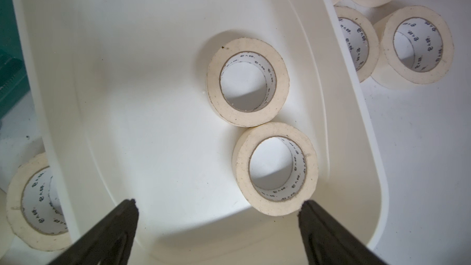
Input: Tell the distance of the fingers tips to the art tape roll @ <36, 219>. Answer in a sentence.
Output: The gap is 10.9 inches.
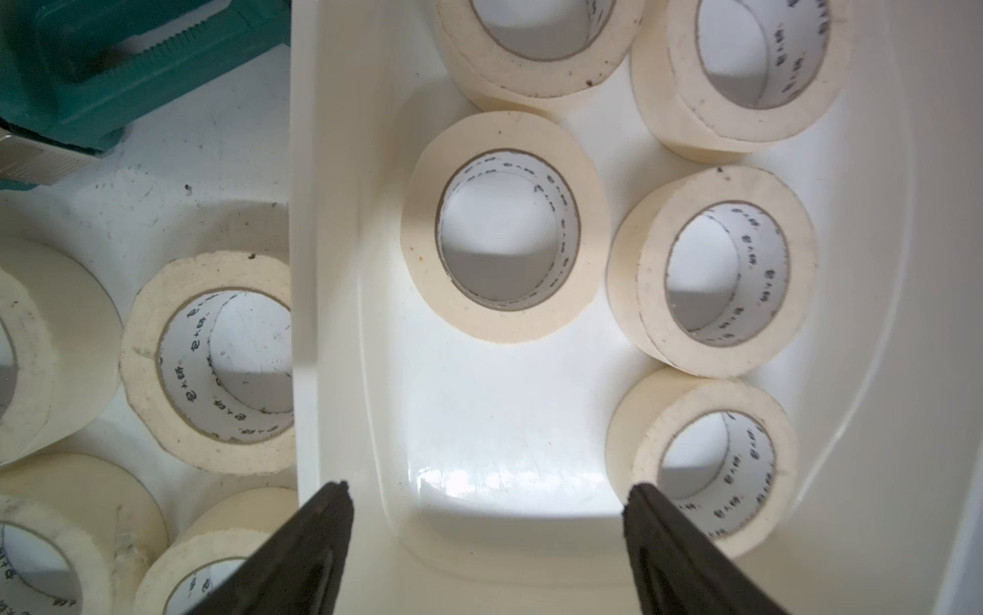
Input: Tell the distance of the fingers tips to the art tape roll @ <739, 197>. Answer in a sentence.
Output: The gap is 8.1 inches.
